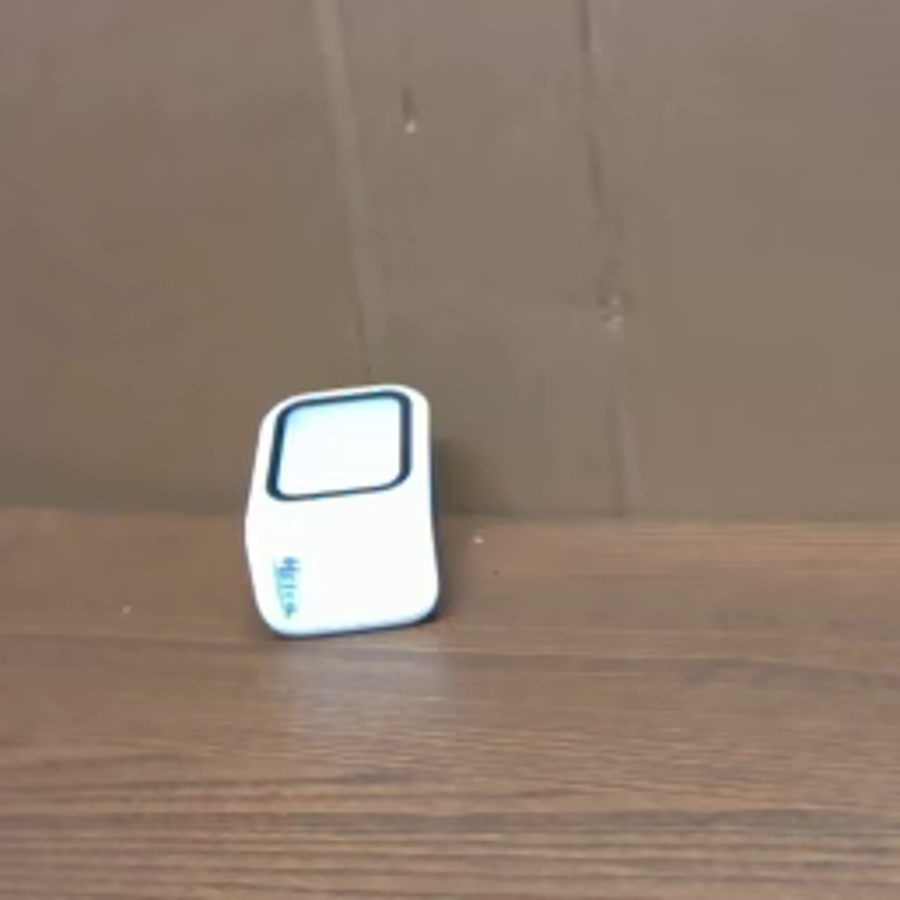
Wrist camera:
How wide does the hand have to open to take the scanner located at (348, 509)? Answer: 9.3 centimetres
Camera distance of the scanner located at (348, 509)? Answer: 54.1 centimetres
